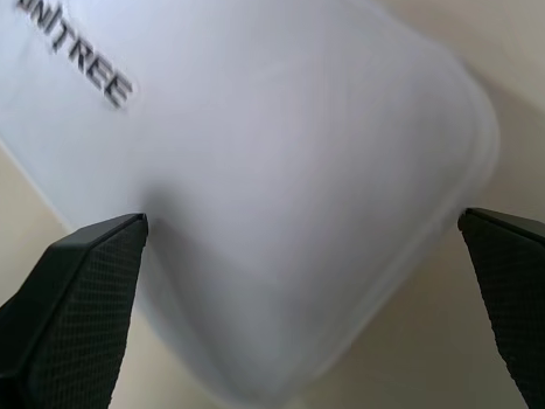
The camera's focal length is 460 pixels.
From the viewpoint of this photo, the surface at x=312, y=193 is 92mm away.
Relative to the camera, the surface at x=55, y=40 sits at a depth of 121mm.
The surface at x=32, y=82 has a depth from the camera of 127mm.
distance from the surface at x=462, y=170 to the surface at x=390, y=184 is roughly 13mm
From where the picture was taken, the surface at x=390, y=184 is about 88mm away.
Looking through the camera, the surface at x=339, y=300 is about 91mm away.
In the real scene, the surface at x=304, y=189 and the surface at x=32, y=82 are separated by 87mm, point to point.
